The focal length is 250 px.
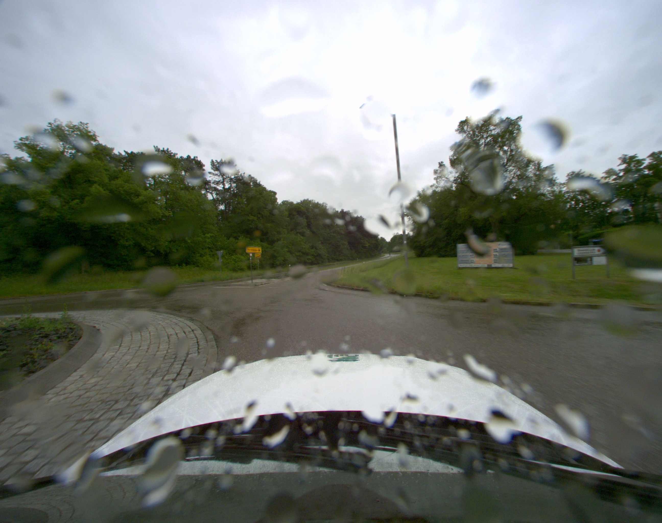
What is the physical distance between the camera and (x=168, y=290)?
56.6 ft

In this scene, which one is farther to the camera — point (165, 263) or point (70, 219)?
point (165, 263)

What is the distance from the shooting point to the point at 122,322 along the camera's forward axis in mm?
7297

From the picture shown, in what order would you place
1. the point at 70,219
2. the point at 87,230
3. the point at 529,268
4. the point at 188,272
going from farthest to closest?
the point at 188,272, the point at 87,230, the point at 70,219, the point at 529,268

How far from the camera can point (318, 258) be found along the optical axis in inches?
2280

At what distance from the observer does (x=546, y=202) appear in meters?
35.3

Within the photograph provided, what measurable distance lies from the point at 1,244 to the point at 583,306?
1549 inches

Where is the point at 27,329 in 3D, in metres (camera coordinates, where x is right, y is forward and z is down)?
(-7.24, 5.82, 1.61)

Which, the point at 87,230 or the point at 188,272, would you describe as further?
the point at 188,272

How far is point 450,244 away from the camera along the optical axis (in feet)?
155

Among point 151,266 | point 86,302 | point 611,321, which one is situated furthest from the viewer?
point 151,266

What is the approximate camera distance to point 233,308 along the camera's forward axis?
29.4ft

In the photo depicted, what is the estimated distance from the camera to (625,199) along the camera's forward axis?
4490 centimetres

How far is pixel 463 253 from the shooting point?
1871 centimetres

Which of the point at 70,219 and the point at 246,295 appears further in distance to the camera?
the point at 70,219

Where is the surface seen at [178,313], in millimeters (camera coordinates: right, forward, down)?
(-5322, 8392, 1775)

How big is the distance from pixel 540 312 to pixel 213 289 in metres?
16.5

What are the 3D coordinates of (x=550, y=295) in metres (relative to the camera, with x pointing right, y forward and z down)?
(7.97, 9.19, 1.28)

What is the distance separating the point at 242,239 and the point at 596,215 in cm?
6495

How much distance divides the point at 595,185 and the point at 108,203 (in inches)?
2844

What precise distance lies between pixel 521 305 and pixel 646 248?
4292 centimetres

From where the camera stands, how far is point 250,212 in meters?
47.2

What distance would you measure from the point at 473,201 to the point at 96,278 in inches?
1783
